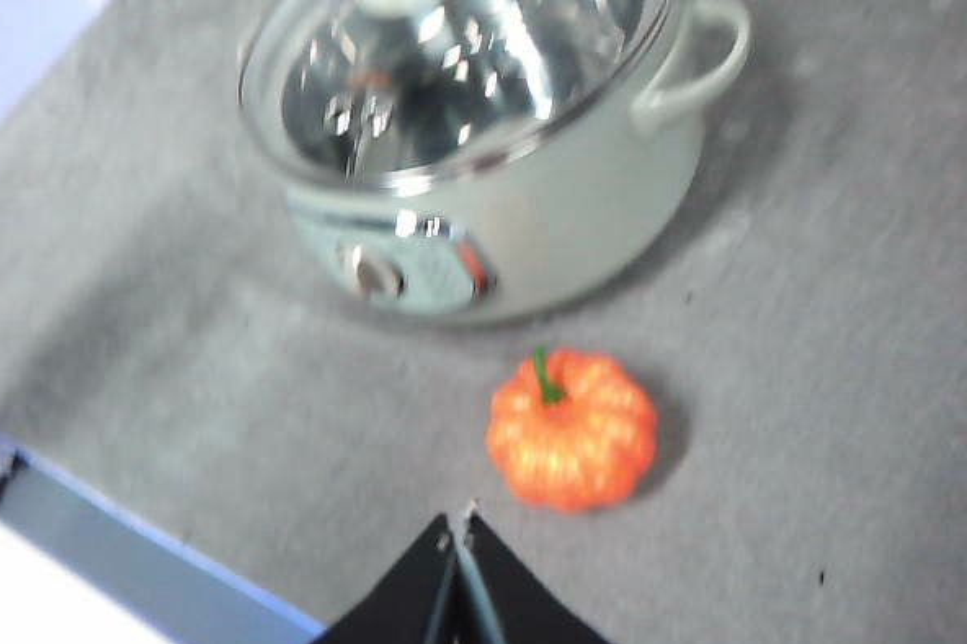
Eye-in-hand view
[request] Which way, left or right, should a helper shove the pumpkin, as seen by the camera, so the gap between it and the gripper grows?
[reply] right
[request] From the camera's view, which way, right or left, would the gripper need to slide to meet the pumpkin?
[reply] right
